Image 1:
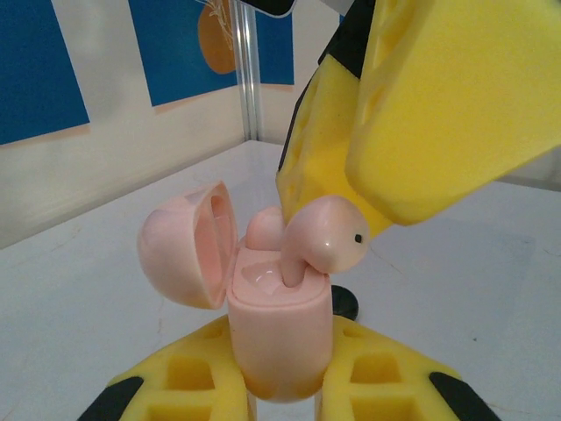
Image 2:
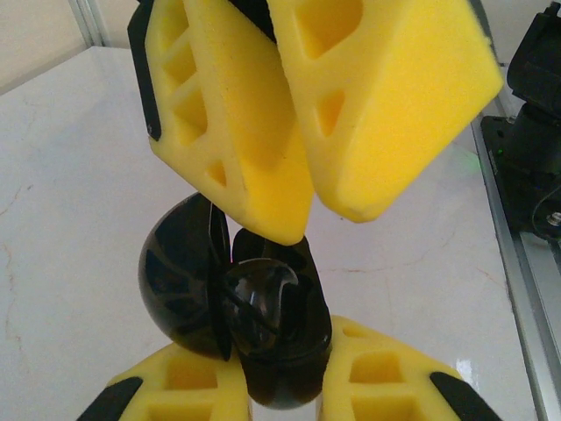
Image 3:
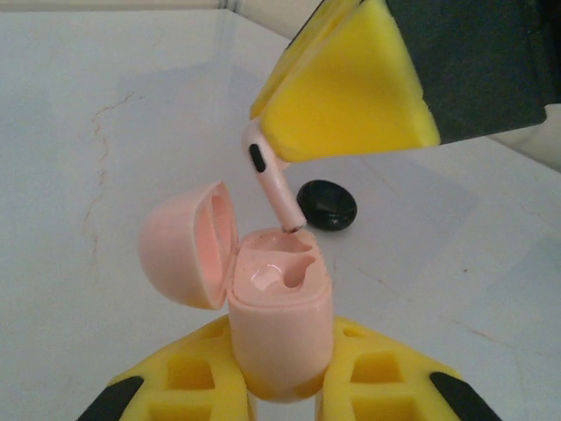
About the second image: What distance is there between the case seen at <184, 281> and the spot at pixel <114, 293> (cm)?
approx. 24.6 cm
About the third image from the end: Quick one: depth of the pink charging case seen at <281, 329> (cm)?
approx. 6.4 cm
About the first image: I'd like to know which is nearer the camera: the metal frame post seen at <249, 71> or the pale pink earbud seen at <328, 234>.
the pale pink earbud
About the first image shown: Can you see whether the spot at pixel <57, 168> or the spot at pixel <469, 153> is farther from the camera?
the spot at pixel <57, 168>
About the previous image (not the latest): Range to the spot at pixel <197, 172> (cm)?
approx. 7.2 cm
